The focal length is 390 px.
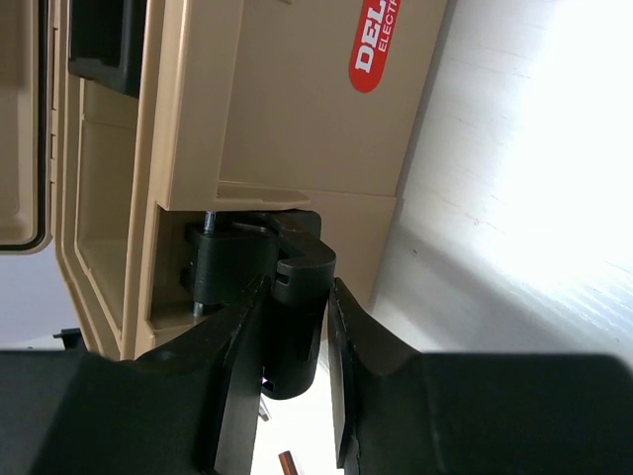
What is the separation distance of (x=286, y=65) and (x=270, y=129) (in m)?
0.026

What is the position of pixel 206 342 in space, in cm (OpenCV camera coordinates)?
(-2.4, 2.2, 8.4)

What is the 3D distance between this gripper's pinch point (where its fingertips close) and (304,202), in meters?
0.049

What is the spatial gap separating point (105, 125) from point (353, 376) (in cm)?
32.2

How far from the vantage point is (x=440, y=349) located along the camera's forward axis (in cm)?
25.0

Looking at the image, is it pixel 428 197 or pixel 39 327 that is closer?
pixel 428 197

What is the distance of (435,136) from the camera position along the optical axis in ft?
0.810

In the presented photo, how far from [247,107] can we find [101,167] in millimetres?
220

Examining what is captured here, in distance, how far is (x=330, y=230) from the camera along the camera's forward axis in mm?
222

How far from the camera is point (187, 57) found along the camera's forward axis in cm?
11.9

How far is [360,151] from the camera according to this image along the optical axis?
0.696 feet

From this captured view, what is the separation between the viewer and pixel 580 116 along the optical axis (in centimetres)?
18.8

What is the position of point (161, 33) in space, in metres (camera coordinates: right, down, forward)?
(-0.050, -0.068, 0.124)

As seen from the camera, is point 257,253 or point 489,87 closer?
point 257,253

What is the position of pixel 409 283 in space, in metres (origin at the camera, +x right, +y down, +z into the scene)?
(0.064, 0.028, 0.266)

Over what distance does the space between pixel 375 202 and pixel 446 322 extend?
3.49 inches

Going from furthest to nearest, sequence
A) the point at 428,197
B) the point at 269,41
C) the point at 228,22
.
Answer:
the point at 428,197 > the point at 269,41 > the point at 228,22

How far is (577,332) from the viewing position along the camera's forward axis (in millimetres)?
190

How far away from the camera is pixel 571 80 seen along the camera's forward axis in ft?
0.622

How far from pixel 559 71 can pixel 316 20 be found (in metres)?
0.127

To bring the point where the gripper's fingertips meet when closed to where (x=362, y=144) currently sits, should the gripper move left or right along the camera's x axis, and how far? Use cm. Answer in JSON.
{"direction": "right", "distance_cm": 3.1}

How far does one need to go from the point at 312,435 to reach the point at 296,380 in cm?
25.8

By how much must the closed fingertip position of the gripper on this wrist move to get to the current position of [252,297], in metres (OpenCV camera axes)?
(-0.013, 0.000, -0.030)

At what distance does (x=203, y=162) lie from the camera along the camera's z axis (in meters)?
0.135

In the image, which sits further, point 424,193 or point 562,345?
point 424,193

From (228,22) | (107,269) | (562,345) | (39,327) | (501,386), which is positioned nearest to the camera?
(501,386)

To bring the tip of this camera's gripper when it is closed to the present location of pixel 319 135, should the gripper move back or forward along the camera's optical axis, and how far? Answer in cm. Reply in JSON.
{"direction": "forward", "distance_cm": 3.7}
